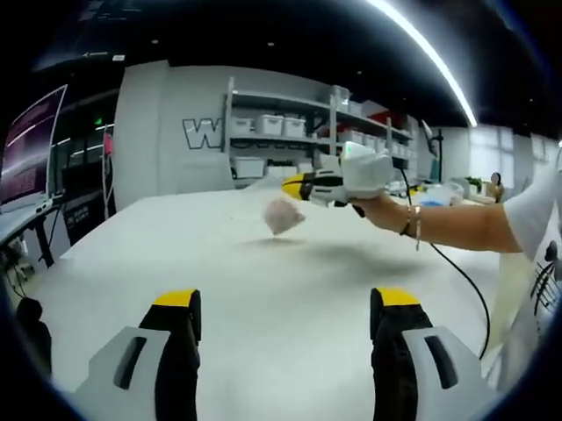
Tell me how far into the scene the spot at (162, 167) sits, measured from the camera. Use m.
roughly 2.27 meters
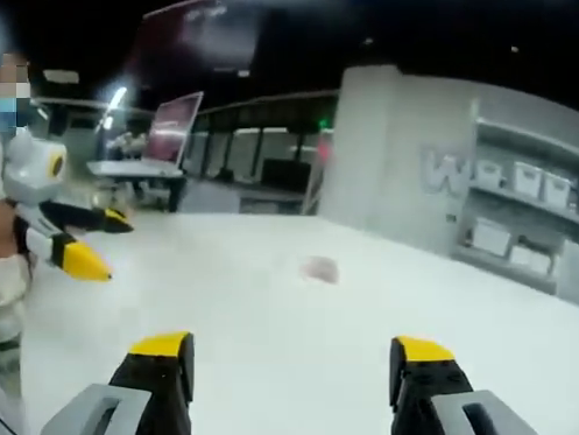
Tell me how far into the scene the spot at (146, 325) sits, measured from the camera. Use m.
roughly 0.22 meters
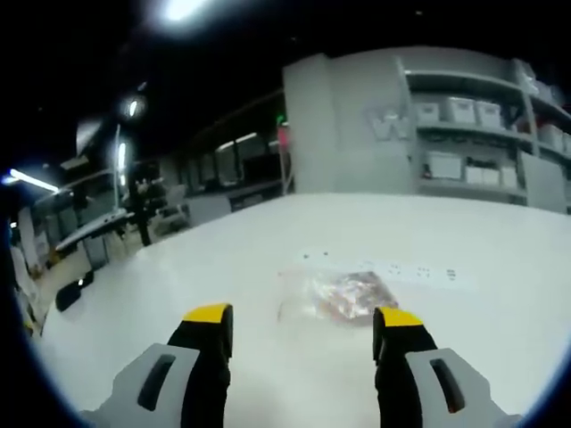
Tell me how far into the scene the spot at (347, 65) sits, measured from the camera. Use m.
roughly 1.99 meters
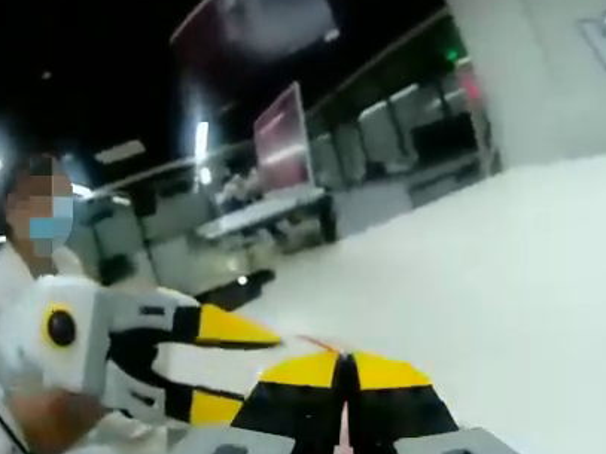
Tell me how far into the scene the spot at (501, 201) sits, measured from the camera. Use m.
roughly 0.62 meters
